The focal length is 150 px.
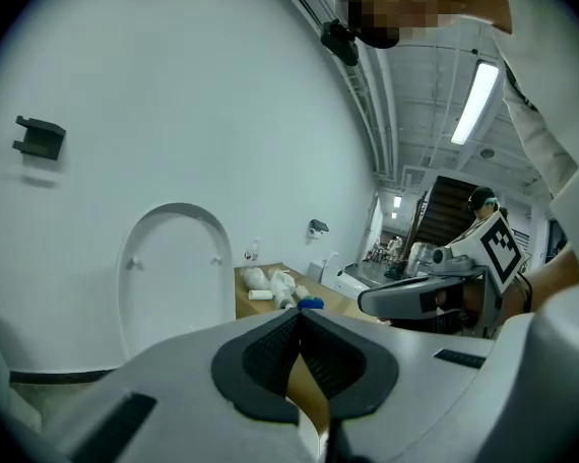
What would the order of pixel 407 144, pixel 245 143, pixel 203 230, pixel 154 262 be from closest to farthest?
pixel 154 262, pixel 203 230, pixel 245 143, pixel 407 144

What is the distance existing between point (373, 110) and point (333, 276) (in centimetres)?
209.7

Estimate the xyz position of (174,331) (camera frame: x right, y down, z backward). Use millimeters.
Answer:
(-371, 318, -377)

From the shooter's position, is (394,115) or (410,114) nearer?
(394,115)

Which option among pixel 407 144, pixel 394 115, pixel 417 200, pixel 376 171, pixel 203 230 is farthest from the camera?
pixel 417 200

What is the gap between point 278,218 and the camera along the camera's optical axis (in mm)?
1066

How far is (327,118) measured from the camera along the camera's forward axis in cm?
119.6

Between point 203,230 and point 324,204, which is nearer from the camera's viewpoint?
point 203,230

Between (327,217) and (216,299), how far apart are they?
4.630 ft

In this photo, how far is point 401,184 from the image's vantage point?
322.8 cm

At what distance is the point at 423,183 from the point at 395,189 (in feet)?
2.898

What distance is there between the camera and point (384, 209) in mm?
4040

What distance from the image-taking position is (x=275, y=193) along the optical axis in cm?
98.1

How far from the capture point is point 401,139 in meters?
2.073

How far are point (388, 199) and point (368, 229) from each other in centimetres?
118.5

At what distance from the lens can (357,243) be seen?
3243mm

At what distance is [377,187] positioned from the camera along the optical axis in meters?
3.665

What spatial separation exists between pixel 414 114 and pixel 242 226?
8.647 feet

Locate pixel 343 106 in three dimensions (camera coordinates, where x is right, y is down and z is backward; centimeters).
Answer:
(58.3, -138.8, -135.9)

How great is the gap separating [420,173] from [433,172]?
0.406m

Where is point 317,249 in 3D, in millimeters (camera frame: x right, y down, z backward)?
(309, 198, -1675)

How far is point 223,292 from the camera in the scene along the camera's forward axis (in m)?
0.532

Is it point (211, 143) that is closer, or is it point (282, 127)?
point (211, 143)
